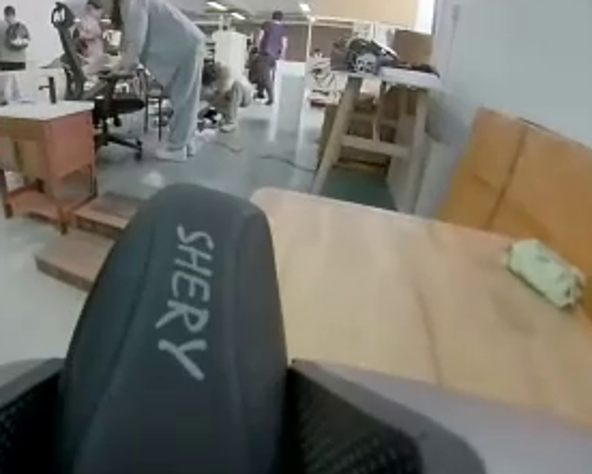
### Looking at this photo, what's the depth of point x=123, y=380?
roughly 0.076 metres

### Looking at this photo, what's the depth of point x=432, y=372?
roughly 0.427 metres

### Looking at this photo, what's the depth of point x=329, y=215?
roughly 0.759 metres

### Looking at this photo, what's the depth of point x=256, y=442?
roughly 0.084 metres

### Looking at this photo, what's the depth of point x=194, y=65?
roughly 1.809 metres

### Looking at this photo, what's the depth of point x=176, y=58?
roughly 1.744 metres

